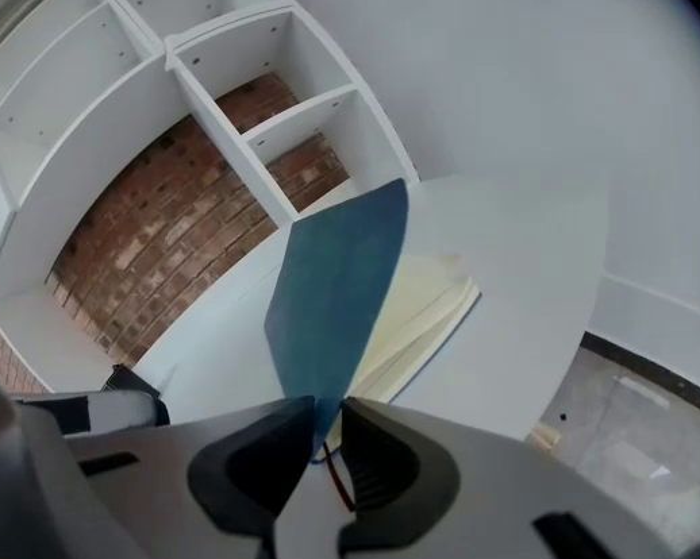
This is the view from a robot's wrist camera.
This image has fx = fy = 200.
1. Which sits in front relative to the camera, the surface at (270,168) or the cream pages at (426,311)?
That's the cream pages at (426,311).
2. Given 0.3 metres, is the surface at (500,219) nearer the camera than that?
yes
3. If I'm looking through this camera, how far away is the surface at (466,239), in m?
Roughly 0.199 metres.
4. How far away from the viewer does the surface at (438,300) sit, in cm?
15.7 centimetres.
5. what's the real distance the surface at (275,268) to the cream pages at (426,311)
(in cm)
I get 49.1 centimetres.
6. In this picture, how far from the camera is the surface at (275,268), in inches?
About 22.0 inches.
